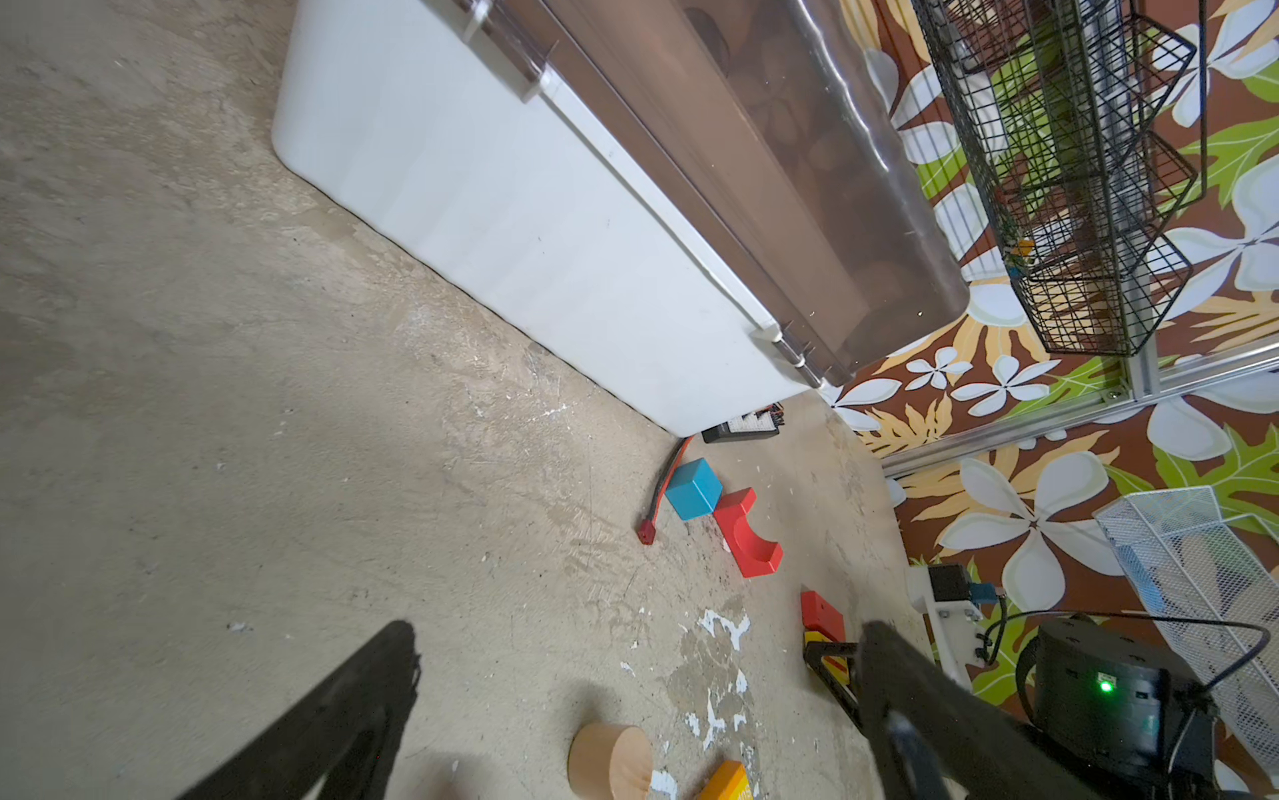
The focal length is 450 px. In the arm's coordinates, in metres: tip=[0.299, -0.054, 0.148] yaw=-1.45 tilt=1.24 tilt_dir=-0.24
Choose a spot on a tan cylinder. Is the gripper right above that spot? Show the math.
Tan cylinder: pixel (610, 754)
Where the gripper would land: (370, 694)
Error right in the image ≈ 0.101 m
Error up in the image ≈ -0.018 m
Image right, in the arm's axes = (cos(yaw), sin(yaw)) = (cos(-1.45), sin(-1.45)) = (0.121, -0.993)
Image up, in the arm's axes = (-sin(yaw), cos(yaw)) = (0.993, 0.121)
Move = error right × image right + error up × image up = 0.101 × (0.121, -0.993) + (-0.018) × (0.993, 0.121) = (-0.006, -0.102) m
New position = tip + move = (0.299, -0.054) + (-0.006, -0.102) = (0.293, -0.156) m
Length of the move = √((-0.006)² + (-0.102)²) = 0.102 m
Lined up (within 0.02 m)? 0.102 ≥ 0.02, so no
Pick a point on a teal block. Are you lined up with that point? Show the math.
Teal block: pixel (695, 490)
Where the gripper would land: (370, 694)
Error right in the image ≈ 0.179 m
Error up in the image ≈ 0.126 m
Image right, in the arm's axes = (cos(yaw), sin(yaw)) = (cos(-1.45), sin(-1.45)) = (0.121, -0.993)
Image up, in the arm's axes = (-sin(yaw), cos(yaw)) = (0.993, 0.121)
Move = error right × image right + error up × image up = 0.179 × (0.121, -0.993) + 0.126 × (0.993, 0.121) = (0.147, -0.163) m
New position = tip + move = (0.299, -0.054) + (0.147, -0.163) = (0.446, -0.217) m
Length of the move = √(0.147² + (-0.163)²) = 0.219 m
Lined up (within 0.02 m)? 0.219 ≥ 0.02, so no
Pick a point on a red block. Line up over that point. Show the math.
Red block: pixel (757, 554)
Where the gripper would land: (370, 694)
Error right in the image ≈ 0.272 m
Error up in the image ≈ 0.104 m
Image right, in the arm's axes = (cos(yaw), sin(yaw)) = (cos(-1.45), sin(-1.45)) = (0.121, -0.993)
Image up, in the arm's axes = (-sin(yaw), cos(yaw)) = (0.993, 0.121)
Move = error right × image right + error up × image up = 0.272 × (0.121, -0.993) + 0.104 × (0.993, 0.121) = (0.136, -0.258) m
New position = tip + move = (0.299, -0.054) + (0.136, -0.258) = (0.435, -0.312) m
Length of the move = √(0.136² + (-0.258)²) = 0.292 m
Lined up before the move (within 0.02 m)? 0.292 ≥ 0.02, so no
